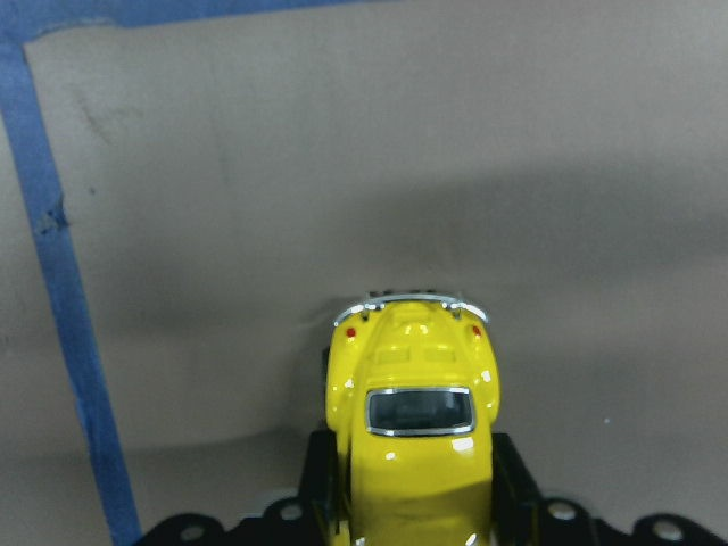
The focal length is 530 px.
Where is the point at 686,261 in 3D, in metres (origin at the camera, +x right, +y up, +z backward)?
(0.089, 0.003, -0.147)

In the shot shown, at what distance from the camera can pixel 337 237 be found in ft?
0.47

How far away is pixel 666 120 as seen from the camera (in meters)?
0.14

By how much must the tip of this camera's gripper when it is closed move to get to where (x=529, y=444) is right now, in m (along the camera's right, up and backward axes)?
(0.037, 0.006, 0.000)

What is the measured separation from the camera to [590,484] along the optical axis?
16.4cm

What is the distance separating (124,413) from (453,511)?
100 mm

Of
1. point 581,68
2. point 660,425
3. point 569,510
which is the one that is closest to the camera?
point 569,510

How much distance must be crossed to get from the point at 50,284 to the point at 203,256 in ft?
0.14

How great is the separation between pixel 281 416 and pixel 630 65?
136 millimetres

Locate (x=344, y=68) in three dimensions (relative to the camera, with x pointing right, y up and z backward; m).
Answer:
(-0.006, 0.052, -0.135)

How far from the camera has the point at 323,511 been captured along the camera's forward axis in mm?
113

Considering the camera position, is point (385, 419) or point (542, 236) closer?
point (385, 419)

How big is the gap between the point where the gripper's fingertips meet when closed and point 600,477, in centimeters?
6.0

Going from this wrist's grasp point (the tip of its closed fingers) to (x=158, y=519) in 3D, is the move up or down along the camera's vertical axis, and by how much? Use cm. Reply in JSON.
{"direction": "down", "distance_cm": 2.0}

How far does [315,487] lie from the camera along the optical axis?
123mm

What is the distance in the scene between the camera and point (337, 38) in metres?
0.13

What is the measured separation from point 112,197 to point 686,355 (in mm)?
169

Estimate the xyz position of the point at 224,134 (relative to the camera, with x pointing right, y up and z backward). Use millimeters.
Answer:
(-38, 36, -138)

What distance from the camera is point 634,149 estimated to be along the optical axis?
0.14 m

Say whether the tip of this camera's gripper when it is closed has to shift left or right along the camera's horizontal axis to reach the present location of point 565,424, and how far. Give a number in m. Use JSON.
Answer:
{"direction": "right", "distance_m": 0.048}

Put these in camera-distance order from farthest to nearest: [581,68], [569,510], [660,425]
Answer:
[660,425] → [581,68] → [569,510]

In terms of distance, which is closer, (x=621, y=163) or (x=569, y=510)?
(x=569, y=510)

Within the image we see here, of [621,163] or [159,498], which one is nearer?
[621,163]

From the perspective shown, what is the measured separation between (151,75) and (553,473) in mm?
162

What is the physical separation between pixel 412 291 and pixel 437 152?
0.127 feet

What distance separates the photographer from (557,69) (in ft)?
0.44

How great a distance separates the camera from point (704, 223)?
0.14 meters
